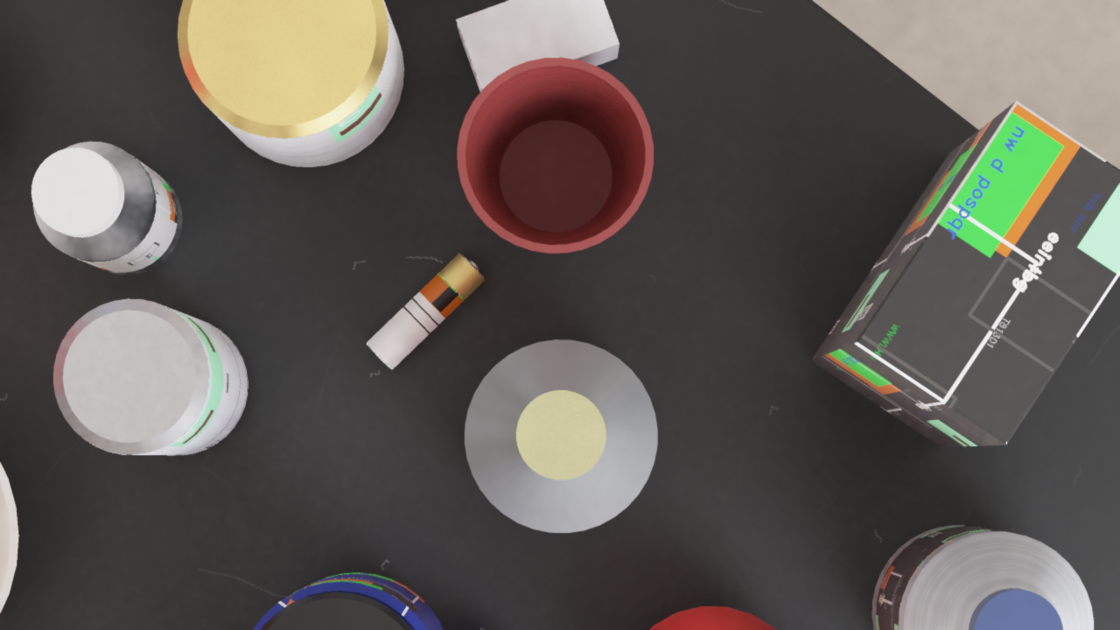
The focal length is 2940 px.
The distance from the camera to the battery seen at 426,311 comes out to 44.0 inches.
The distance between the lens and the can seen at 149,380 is 39.2 inches.
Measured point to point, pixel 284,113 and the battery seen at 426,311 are 4.9 inches apart.
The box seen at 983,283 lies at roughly 37.9 inches from the camera.
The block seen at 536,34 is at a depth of 43.1 inches.
